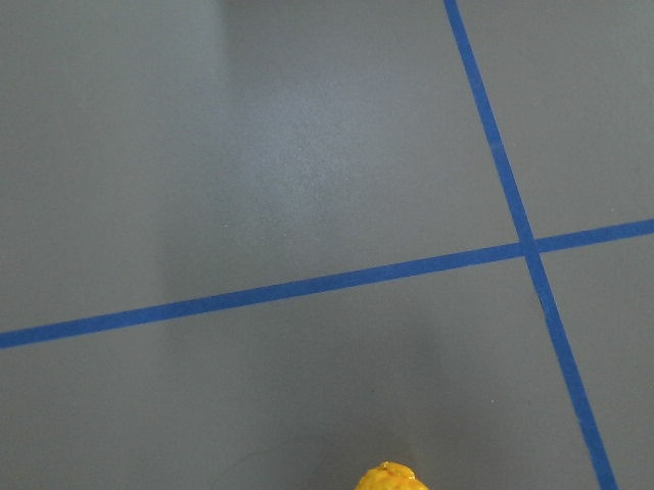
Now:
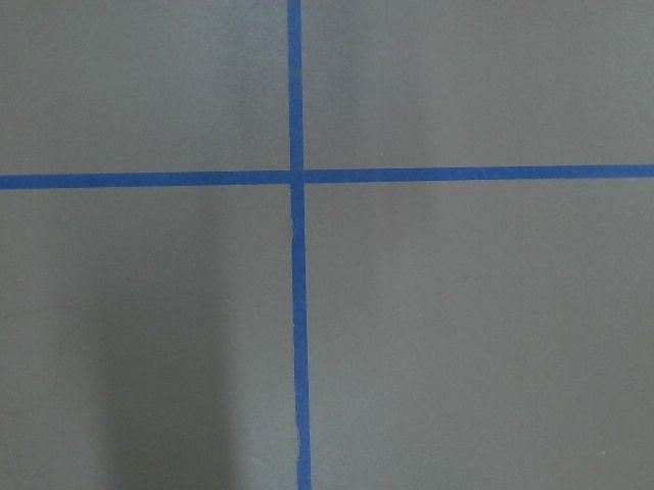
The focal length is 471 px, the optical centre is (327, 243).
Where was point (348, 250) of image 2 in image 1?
[612, 319]
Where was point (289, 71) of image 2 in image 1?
[489, 147]
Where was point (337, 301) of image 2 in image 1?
[620, 383]
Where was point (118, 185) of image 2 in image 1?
[340, 286]
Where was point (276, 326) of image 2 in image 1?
[559, 426]
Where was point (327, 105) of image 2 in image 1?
[537, 172]
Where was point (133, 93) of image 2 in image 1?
[338, 190]
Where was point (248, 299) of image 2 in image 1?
[517, 397]
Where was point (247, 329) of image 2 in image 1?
[527, 435]
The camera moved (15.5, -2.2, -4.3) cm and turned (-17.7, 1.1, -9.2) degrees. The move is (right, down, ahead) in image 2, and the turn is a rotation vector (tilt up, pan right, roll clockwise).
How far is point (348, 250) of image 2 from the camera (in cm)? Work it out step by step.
Same point in image 1: (612, 319)
Lens distortion: small
Corrected for the turn = (612, 319) rotated by (17.7, -1.1, 9.2) degrees = (592, 216)
Parallax in x = 592 - 348 = 244 px
Pixels from centre = 592 - 327 = 265 px
Depth = (focal length * move right - pixels from centre * move ahead) / parallax = (471 * 15.5 - 265 * (-4.3)) / 244 = (7300.5 - (-1139.5)) / 244 = 8440 / 244 = 34.6 cm
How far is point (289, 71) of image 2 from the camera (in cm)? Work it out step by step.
Same point in image 1: (489, 147)
Lens distortion: small
Corrected for the turn = (489, 147) rotated by (17.7, -1.1, 9.2) degrees = (523, 13)
Parallax in x = 523 - 289 = 234 px
Pixels from centre = 523 - 327 = 196 px
Depth = (focal length * move right - pixels from centre * move ahead) / parallax = (471 * 15.5 - 196 * (-4.3)) / 234 = (7300.5 - (-842.8)) / 234 = 8143.3 / 234 = 34.8 cm
